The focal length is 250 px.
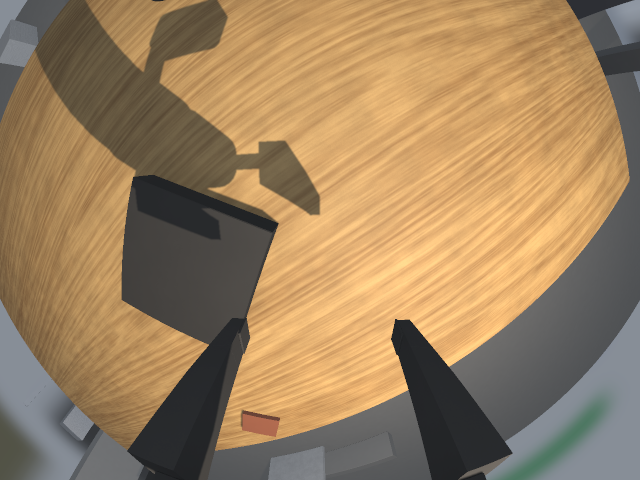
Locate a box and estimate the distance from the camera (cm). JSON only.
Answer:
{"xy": [191, 257], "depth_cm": 21.5}

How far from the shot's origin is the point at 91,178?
0.736ft

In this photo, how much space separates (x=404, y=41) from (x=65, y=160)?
470 mm

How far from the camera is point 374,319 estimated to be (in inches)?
11.03

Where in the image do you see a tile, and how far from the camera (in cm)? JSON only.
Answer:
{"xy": [260, 423], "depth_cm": 33.1}

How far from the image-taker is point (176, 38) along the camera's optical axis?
184 millimetres

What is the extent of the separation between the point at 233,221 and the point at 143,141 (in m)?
0.157

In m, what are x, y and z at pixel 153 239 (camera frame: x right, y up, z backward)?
(-0.165, 0.001, -0.210)

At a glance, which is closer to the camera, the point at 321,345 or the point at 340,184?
the point at 340,184

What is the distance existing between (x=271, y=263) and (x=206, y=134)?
5.97 inches

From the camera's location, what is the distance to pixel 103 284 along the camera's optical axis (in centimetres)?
26.6

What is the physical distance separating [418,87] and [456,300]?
253 millimetres

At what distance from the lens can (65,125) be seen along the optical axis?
0.198 metres

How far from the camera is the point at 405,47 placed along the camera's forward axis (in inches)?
7.70

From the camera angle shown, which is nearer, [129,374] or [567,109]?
[567,109]

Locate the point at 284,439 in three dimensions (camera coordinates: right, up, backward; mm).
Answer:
(-317, -1781, -1712)

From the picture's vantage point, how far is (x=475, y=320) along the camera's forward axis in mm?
288

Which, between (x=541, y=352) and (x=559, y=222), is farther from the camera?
(x=541, y=352)

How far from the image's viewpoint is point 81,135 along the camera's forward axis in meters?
0.206
